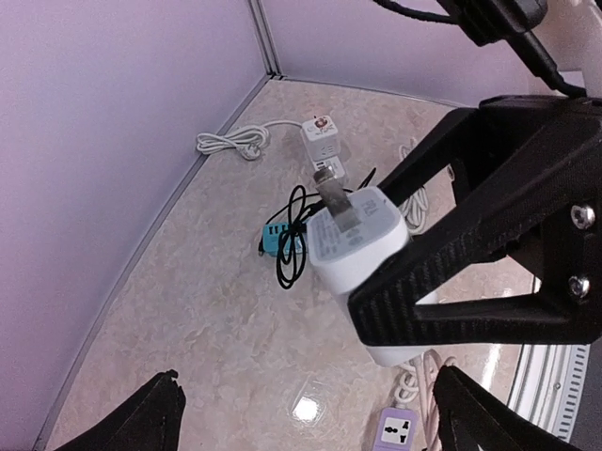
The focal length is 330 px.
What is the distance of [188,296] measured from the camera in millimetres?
560

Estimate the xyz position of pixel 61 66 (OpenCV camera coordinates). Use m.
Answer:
(-0.380, -0.253, 0.386)

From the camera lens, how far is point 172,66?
59.7cm

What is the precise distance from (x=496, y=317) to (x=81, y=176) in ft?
2.007

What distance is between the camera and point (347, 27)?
707 mm

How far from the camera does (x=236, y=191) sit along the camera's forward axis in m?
0.665

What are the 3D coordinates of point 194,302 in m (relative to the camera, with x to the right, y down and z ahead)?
(-0.189, 0.133, 0.552)

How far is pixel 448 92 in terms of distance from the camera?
0.731 m

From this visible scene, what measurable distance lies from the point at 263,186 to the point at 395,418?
479mm

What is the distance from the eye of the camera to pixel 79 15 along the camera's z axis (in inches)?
14.75

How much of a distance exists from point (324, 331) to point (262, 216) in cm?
24.5

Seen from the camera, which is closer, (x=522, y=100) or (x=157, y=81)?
(x=522, y=100)

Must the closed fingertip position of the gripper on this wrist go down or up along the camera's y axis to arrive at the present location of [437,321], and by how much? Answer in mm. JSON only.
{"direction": "up", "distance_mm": 28}

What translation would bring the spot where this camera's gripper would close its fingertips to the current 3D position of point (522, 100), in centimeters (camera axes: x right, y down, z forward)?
(8.0, -9.7, 0.3)

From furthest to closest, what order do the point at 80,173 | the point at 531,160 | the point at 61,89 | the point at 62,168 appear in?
the point at 80,173 → the point at 62,168 → the point at 61,89 → the point at 531,160

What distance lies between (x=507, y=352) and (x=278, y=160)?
558 mm

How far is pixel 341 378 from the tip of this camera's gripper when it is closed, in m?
0.391

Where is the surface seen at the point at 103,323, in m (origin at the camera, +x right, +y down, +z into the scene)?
(-0.392, 0.193, 0.560)

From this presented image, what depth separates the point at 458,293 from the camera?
47.1 cm

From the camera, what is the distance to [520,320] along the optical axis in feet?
0.233

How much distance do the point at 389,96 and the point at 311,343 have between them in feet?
1.920

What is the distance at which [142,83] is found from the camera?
1.793ft

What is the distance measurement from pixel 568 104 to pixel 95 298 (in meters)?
0.732

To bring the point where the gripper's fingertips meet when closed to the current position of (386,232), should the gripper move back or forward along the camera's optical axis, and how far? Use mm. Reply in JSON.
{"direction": "back", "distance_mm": 19}

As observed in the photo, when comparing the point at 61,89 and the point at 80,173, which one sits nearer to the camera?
the point at 61,89

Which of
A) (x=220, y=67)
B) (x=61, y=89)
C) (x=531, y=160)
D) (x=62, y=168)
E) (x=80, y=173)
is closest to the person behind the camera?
(x=531, y=160)
